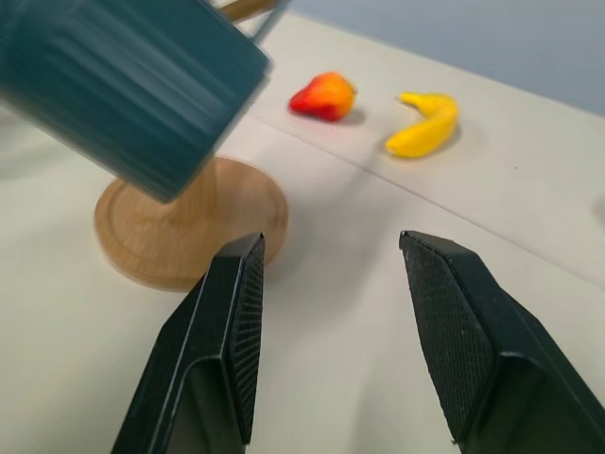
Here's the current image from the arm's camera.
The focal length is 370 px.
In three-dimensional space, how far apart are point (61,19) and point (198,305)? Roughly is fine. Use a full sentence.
The distance separating point (61,19) and point (198,305) is roughly 10cm.

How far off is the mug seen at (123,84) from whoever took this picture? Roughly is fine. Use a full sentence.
The range from the camera to the mug seen at (123,84) is 13cm.

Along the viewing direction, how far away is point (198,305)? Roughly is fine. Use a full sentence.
The picture puts point (198,305) at a depth of 7cm.

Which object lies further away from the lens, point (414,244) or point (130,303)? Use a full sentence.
When point (414,244) and point (130,303) are compared by camera distance, the farther is point (130,303).

